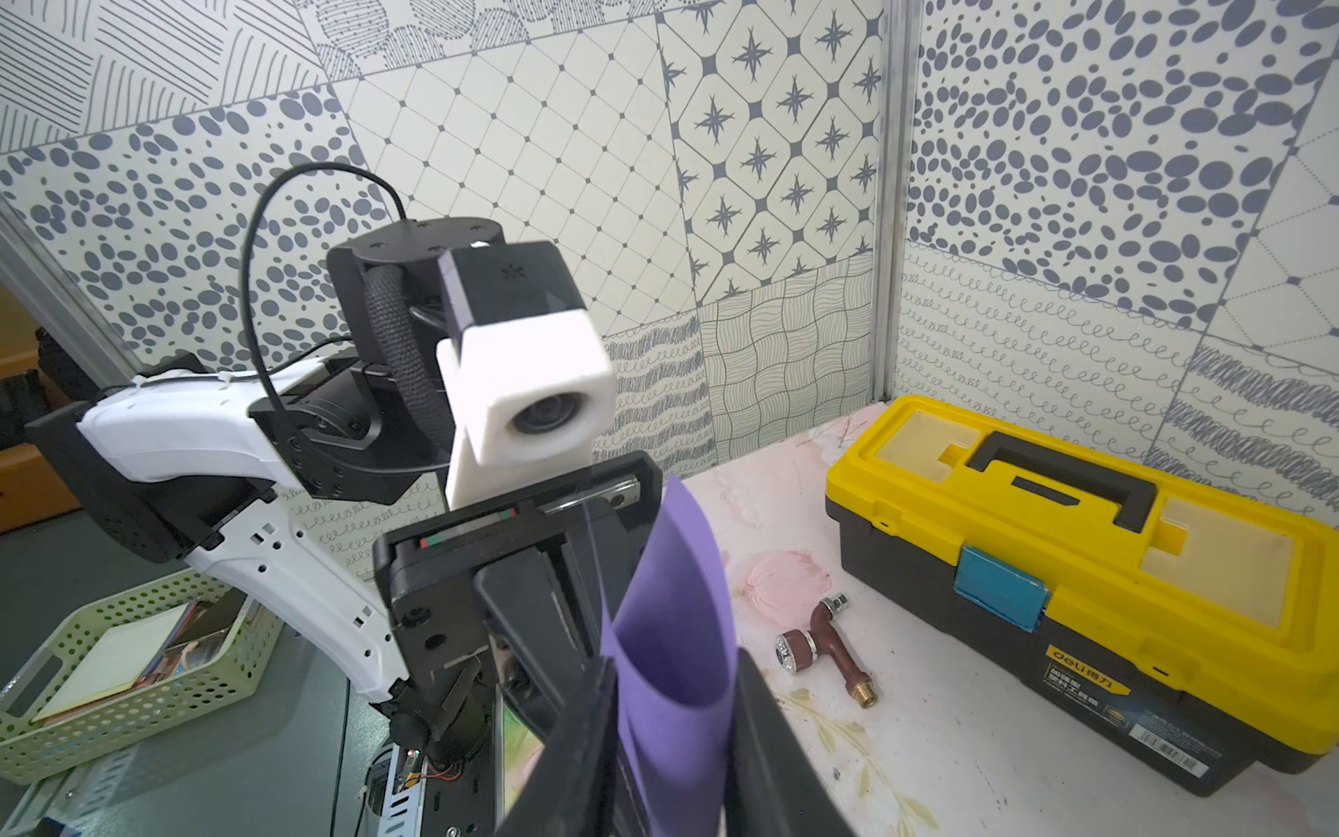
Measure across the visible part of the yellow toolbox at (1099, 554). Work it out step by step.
Actual size ≈ 22.0 cm
Edge pixels: (1053, 702), (1129, 462)
Size in pixels = √((1129 − 1053)² + (702 − 462)²) = 252 px
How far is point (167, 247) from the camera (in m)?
0.509
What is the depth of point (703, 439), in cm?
84.4
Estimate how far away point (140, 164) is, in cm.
47.3
